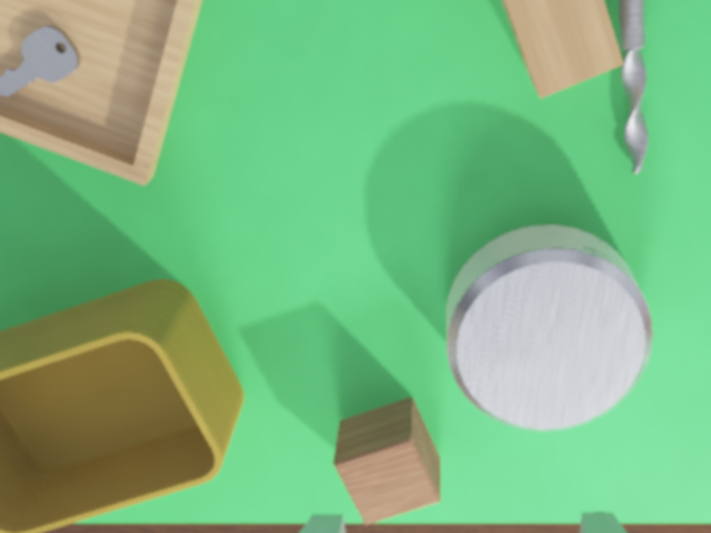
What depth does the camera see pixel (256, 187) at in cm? approximately 38.0 cm
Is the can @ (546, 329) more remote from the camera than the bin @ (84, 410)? no
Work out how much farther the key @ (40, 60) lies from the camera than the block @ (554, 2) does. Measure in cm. approximately 6.0 cm
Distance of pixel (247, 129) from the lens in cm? approximately 37.1 cm
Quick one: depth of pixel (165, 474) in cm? approximately 39.3 cm
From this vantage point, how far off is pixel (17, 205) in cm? approximately 39.1 cm
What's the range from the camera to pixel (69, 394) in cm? approximately 42.2 cm
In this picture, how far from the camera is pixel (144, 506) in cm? approximately 44.8 cm
